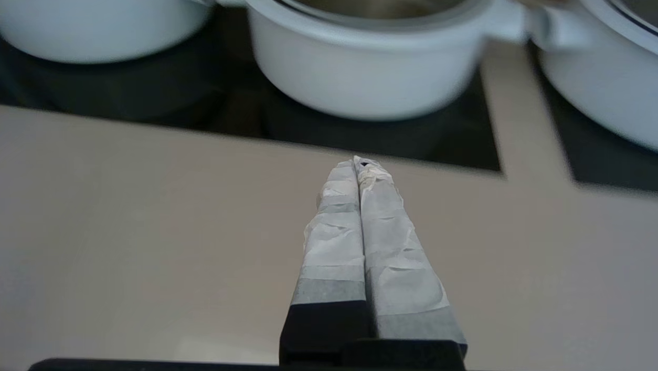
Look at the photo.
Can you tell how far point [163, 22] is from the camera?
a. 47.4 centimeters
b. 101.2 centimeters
a.

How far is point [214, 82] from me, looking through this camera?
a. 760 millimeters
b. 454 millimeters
b.

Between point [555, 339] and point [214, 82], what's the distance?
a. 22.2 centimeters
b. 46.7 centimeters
b.

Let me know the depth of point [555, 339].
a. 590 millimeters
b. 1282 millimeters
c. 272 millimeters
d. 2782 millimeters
c.

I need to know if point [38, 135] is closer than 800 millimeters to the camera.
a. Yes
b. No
a.

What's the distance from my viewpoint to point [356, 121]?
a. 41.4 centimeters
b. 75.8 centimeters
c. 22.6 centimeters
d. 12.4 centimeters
a.

